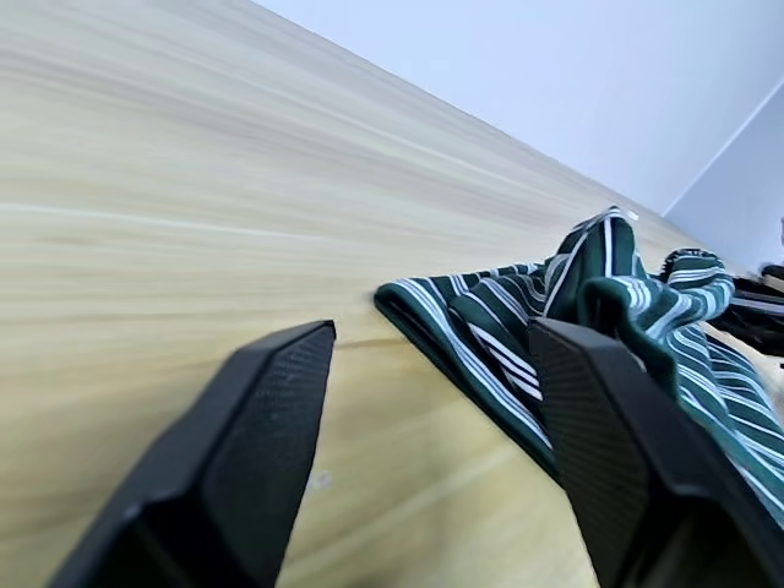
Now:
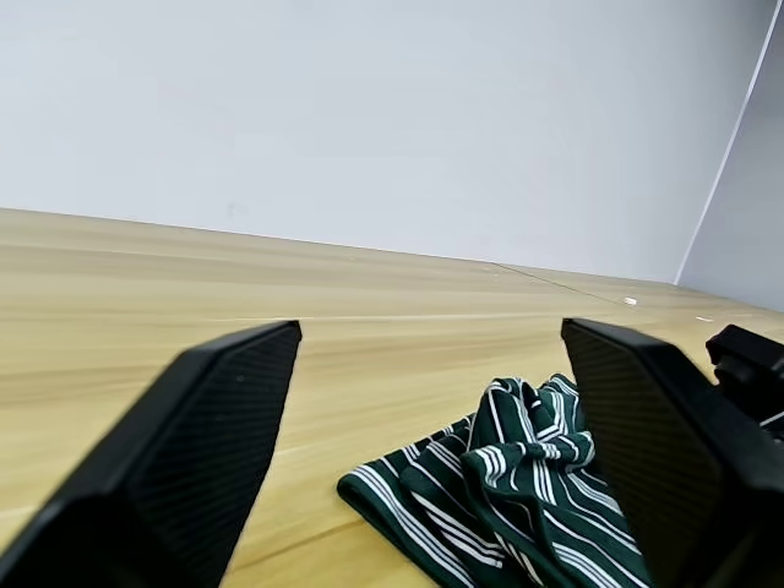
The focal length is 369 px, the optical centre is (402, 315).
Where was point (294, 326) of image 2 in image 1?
on the gripper
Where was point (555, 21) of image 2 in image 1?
out of view
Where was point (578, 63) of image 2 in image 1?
out of view
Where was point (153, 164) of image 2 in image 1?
out of view
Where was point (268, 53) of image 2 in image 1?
out of view
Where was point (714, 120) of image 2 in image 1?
out of view
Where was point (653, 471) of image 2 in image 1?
on the gripper
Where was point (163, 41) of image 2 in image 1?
out of view
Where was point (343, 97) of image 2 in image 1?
out of view
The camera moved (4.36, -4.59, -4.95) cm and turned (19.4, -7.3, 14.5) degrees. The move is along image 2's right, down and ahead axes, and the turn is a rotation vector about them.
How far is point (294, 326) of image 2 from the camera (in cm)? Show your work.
Same point in image 1: it moves with the camera, so can't triangulate
Depth by eye ≈ 9.3 cm
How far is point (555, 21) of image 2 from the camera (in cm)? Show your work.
Same point in image 1: out of view, so can't triangulate
Depth by eye ≈ 75.3 cm
